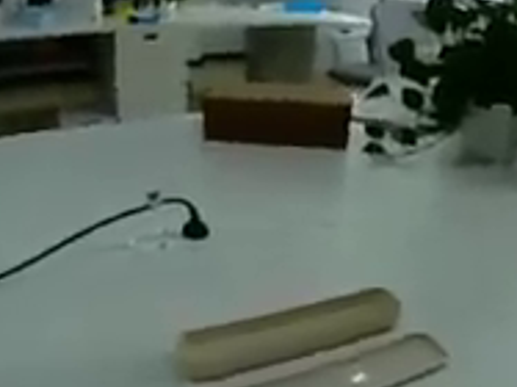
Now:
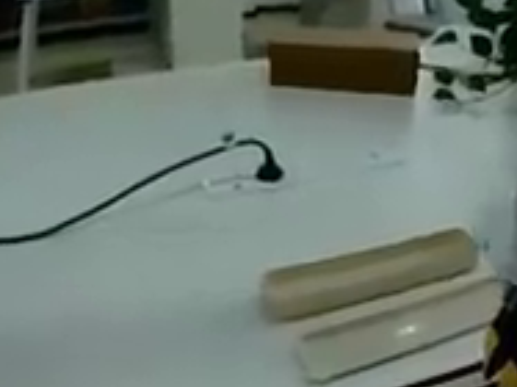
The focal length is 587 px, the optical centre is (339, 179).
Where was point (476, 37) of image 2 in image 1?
[408, 90]
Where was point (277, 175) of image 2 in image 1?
[203, 233]
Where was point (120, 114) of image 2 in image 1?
[54, 167]
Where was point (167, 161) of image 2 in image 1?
[96, 217]
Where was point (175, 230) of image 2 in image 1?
[99, 288]
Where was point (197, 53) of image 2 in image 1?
[140, 103]
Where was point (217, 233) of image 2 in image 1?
[140, 291]
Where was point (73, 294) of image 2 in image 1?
out of view
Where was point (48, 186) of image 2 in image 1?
out of view
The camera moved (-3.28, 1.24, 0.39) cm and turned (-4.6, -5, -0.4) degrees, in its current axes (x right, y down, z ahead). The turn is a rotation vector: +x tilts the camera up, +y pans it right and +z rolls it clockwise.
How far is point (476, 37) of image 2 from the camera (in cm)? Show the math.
Match in image 1: (408, 90)
Lens distortion: too large to triangulate
Estimated depth: about 107.9 cm
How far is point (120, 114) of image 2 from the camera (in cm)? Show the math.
Match in image 1: (54, 167)
Lens distortion: too large to triangulate
Estimated depth: about 101.5 cm
